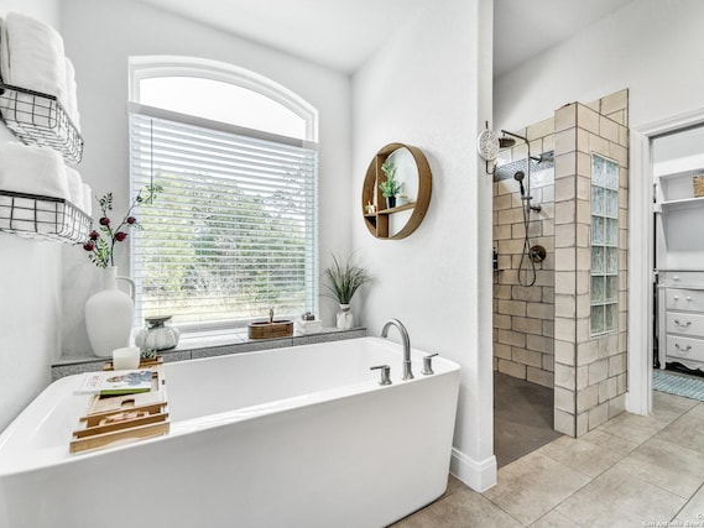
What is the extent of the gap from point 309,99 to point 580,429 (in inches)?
123

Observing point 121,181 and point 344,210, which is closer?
point 121,181

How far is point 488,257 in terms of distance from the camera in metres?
1.81

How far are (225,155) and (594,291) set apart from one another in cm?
281

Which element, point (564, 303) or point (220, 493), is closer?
point (220, 493)

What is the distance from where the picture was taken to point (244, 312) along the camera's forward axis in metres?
2.50

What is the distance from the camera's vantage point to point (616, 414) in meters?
2.50

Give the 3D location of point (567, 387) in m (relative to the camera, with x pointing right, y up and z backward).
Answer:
(1.44, -0.83, -2.25)

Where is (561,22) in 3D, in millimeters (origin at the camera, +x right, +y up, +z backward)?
(1660, 1916, -2662)

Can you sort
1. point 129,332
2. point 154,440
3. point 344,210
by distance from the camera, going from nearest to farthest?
1. point 154,440
2. point 129,332
3. point 344,210

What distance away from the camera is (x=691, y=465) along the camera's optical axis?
1.85 metres

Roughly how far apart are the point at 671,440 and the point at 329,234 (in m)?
2.69

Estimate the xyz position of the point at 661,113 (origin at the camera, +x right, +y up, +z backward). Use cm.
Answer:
(217, 106, -236)

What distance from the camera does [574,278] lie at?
2.21 m

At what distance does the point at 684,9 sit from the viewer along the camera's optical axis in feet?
7.37

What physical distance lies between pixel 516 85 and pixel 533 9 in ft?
2.84

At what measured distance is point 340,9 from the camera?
2.21 metres

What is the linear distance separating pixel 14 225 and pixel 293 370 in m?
1.55

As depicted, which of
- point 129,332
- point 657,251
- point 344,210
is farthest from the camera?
point 657,251

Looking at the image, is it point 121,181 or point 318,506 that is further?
point 121,181

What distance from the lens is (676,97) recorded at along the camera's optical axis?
90.2 inches

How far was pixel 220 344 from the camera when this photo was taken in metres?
2.14

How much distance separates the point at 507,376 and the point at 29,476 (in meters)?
3.55
